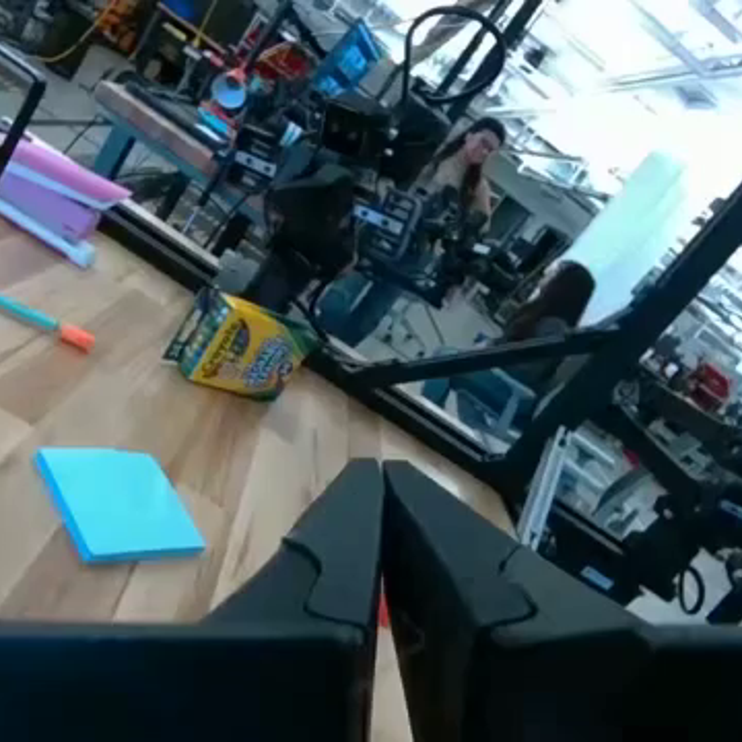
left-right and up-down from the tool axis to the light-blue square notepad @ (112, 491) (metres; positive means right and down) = [-0.13, 0.13]
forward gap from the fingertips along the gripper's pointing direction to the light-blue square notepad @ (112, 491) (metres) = 0.23
